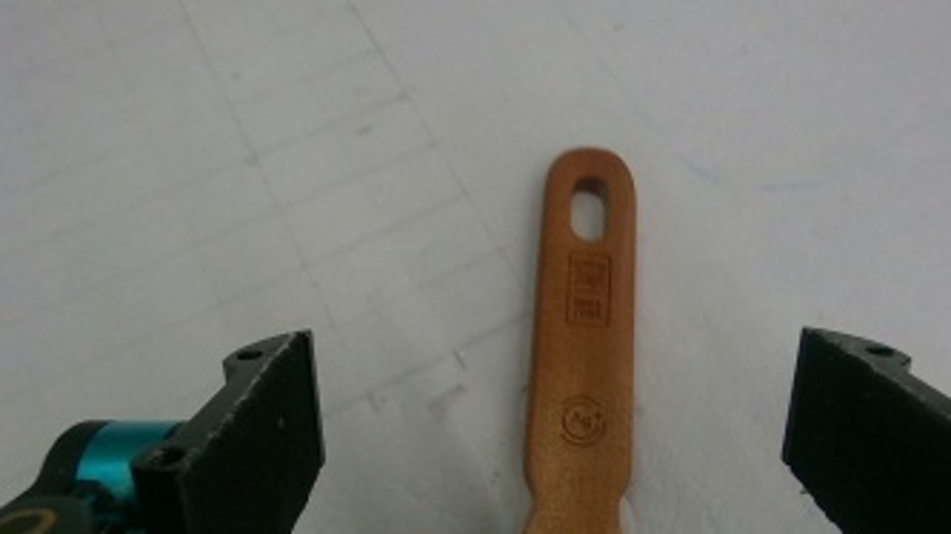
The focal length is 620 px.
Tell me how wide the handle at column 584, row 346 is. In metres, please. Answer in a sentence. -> Measured across, the handle at column 584, row 346 comes to 0.024 metres.
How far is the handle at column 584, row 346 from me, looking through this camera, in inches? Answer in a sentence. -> Looking through the camera, the handle at column 584, row 346 is about 5.8 inches away.
